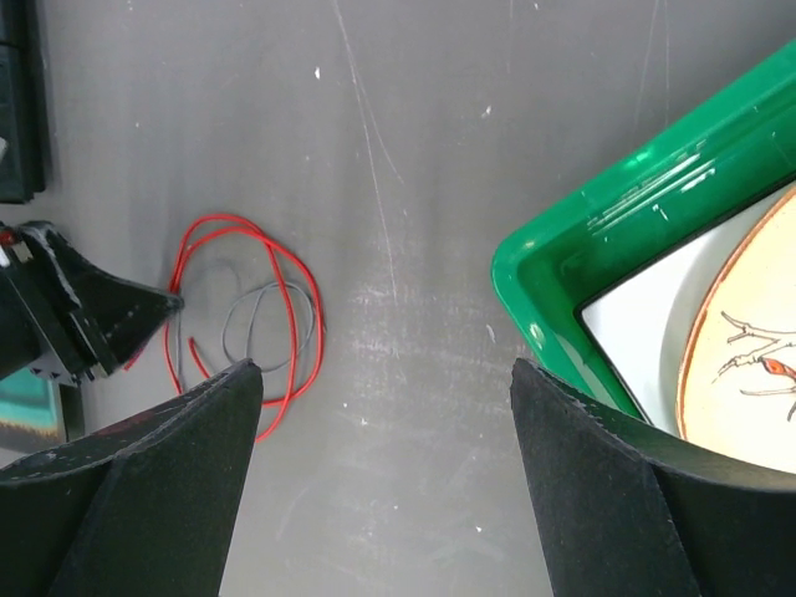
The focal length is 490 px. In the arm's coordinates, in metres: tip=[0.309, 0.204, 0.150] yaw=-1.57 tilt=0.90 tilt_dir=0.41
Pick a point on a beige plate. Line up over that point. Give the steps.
Beige plate: pixel (736, 386)
Where the gripper would land: (498, 324)
Error right in the picture ≈ 0.109 m
Error up in the picture ≈ -0.017 m
Picture right, in the arm's axes = (cos(yaw), sin(yaw)) = (cos(-1.57), sin(-1.57)) = (0.001, -1.000)
Picture up, in the arm's axes = (-sin(yaw), cos(yaw)) = (1.000, 0.001)
Move = error right * picture right + error up * picture up = 0.109 * (0.001, -1.000) + (-0.017) * (1.000, 0.001) = (-0.017, -0.109) m
Goal = tip + move = (0.309, 0.204) + (-0.017, -0.109) = (0.292, 0.095) m
Length of the move = sqrt((-0.017)^2 + (-0.109)^2) = 0.110 m
Lined up already (within 0.02 m)? 0.110 >= 0.02, so no
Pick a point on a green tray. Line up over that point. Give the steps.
Green tray: pixel (725, 156)
Where the gripper would land: (498, 324)
Error right in the picture ≈ 0.103 m
Error up in the picture ≈ 0.082 m
Picture right, in the arm's axes = (cos(yaw), sin(yaw)) = (cos(-1.57), sin(-1.57)) = (0.001, -1.000)
Picture up, in the arm's axes = (-sin(yaw), cos(yaw)) = (1.000, 0.001)
Move = error right * picture right + error up * picture up = 0.103 * (0.001, -1.000) + 0.082 * (1.000, 0.001) = (0.082, -0.103) m
Goal = tip + move = (0.309, 0.204) + (0.082, -0.103) = (0.391, 0.101) m
Length of the move = sqrt(0.082^2 + (-0.103)^2) = 0.132 m
Lined up already (within 0.02 m)? 0.132 >= 0.02, so no
